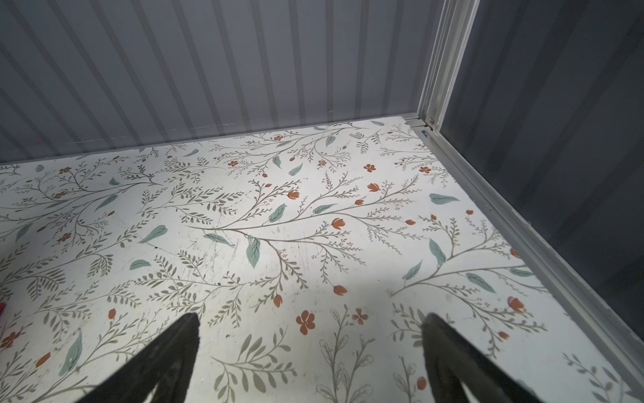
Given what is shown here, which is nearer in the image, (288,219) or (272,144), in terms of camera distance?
(288,219)

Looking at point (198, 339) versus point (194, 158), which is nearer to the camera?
point (198, 339)

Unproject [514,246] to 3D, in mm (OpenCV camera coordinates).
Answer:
(215, 48, 239)

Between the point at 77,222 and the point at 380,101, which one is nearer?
the point at 77,222

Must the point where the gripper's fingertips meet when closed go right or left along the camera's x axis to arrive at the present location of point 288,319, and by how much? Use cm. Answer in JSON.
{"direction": "left", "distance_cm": 2.1}

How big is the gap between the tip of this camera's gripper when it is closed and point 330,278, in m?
0.122

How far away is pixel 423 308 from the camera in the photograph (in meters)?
0.190

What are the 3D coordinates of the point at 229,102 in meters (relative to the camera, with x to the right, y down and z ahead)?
(-0.154, -0.165, 0.421)

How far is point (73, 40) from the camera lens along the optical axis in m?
0.344

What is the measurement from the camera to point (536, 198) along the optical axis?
28.7cm

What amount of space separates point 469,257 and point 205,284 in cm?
25.8

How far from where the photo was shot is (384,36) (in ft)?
1.241

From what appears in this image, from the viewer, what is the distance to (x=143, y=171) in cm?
35.8

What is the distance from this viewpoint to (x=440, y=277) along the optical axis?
207 mm

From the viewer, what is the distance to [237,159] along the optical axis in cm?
36.4

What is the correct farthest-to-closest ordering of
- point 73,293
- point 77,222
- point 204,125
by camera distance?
point 204,125, point 77,222, point 73,293

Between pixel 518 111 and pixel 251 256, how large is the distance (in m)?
0.383

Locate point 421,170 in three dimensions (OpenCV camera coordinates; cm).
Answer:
(15.3, -3.7, 31.6)

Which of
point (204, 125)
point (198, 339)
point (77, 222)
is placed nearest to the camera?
point (198, 339)

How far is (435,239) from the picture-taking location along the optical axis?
236 millimetres

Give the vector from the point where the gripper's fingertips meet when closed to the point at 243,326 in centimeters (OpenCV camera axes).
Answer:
(-5.9, 5.0, 9.4)

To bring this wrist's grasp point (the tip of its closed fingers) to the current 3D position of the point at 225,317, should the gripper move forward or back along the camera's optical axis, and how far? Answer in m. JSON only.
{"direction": "forward", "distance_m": 0.101}

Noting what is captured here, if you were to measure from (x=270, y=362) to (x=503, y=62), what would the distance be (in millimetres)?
443

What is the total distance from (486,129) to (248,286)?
405 millimetres

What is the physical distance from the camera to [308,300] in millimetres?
201

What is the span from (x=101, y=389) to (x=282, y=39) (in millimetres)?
420

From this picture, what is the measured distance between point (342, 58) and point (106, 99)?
42.3cm
